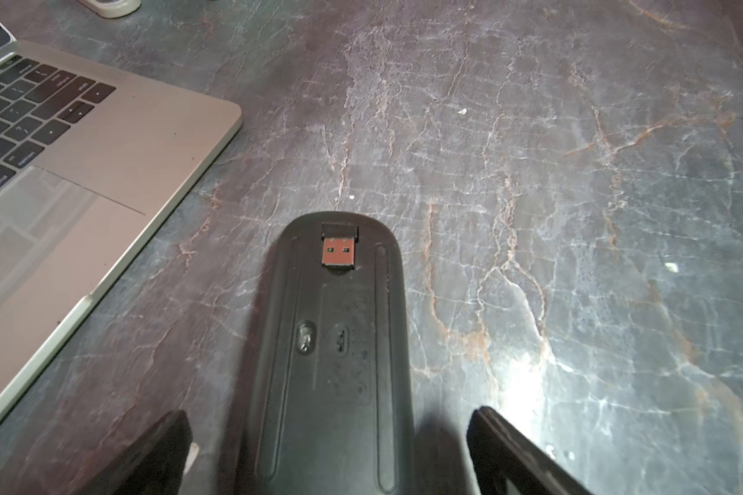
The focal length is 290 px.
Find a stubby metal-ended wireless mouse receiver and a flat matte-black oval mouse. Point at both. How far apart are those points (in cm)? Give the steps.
Stubby metal-ended wireless mouse receiver: at (339, 251), depth ≈ 11.1 cm
Flat matte-black oval mouse: at (330, 359), depth ≈ 9.4 cm
Gap across the image ≈ 3.3 cm
Depth gap = 11.1 - 9.4 = 1.7 cm
Straight-line distance = √(gap across the image² + depth gap²) = √(3.3² + 1.7²) = 3.7 cm
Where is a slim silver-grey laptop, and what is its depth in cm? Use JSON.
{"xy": [51, 215], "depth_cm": 14.8}
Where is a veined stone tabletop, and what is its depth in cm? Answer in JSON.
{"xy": [547, 180], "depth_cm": 15.6}
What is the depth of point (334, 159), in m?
0.170
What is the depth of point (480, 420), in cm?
9.0
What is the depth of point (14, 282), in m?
0.131
